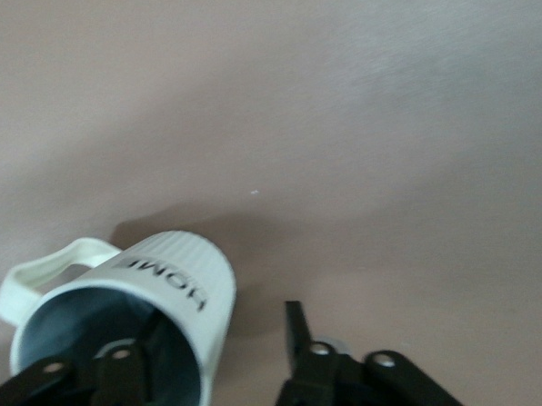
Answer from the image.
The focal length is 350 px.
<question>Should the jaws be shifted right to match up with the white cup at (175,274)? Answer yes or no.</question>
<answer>No</answer>
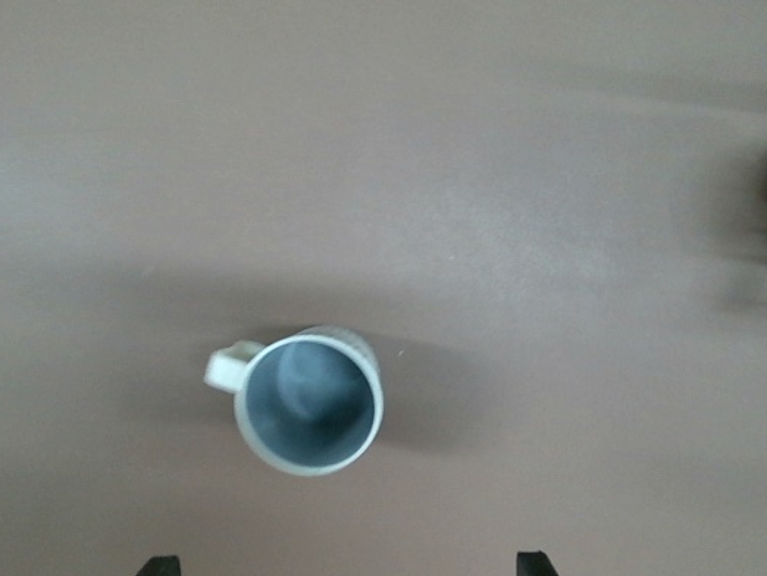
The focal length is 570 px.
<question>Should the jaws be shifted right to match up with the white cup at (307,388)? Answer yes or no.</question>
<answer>No</answer>
